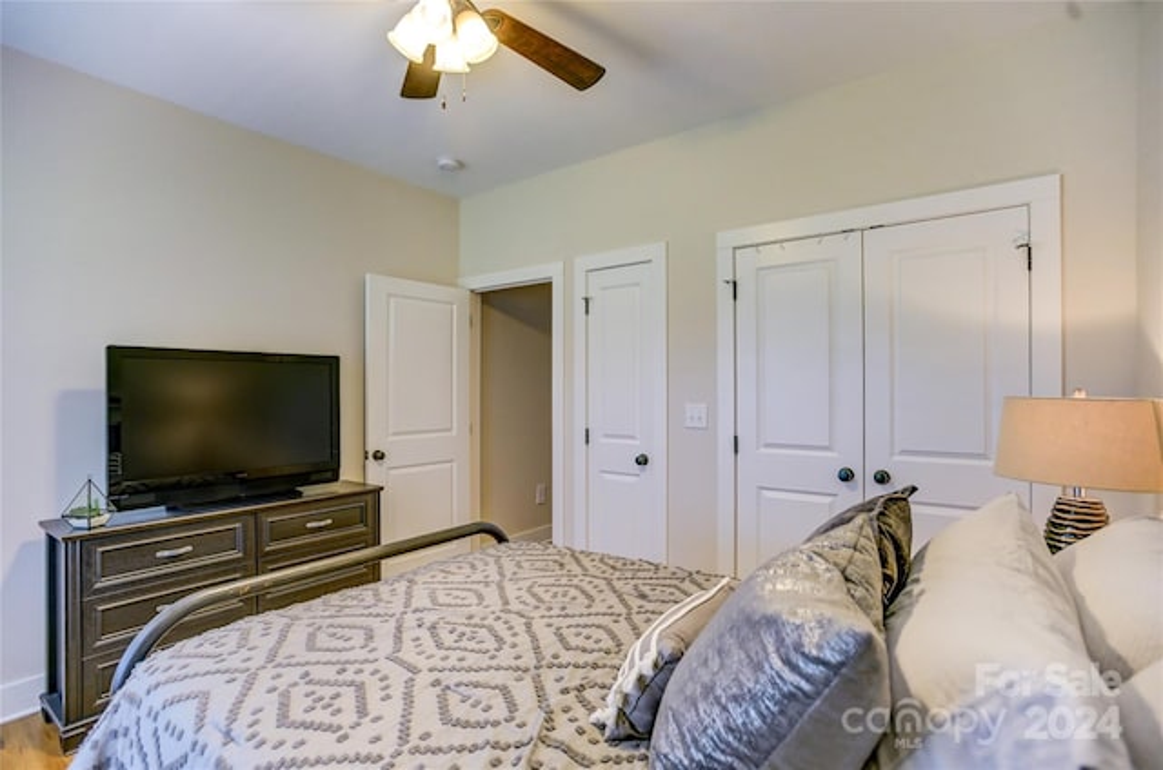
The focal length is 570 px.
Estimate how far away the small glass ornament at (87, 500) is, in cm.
227.6
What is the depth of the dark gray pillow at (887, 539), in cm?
119.3
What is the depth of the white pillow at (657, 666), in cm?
98.2
